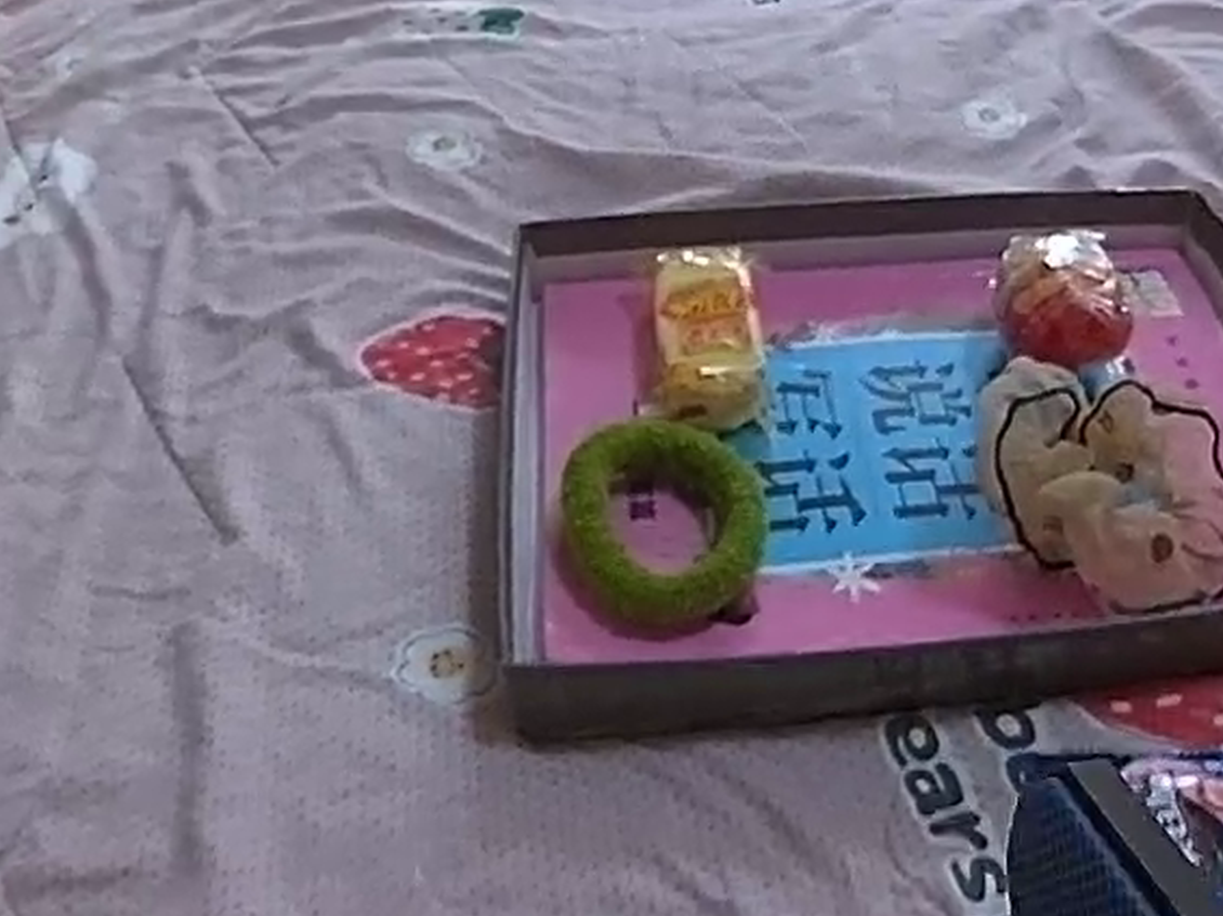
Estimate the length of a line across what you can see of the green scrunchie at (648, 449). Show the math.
Real span: about 6.7 cm
Edges: (561, 525), (765, 525)
Span in the image = 765 - 561 = 204 px
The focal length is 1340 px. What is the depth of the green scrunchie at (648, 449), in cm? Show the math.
Distance = focal length * real span / span in the image = 1340 * 6.7 / 204 = 44.0 cm
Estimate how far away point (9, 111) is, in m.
0.737
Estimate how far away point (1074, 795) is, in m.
0.102
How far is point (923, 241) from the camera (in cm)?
54.7
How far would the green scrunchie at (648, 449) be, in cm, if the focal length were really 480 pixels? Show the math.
Distance = focal length * real span / span in the image = 480 * 6.7 / 204 = 15.8 cm
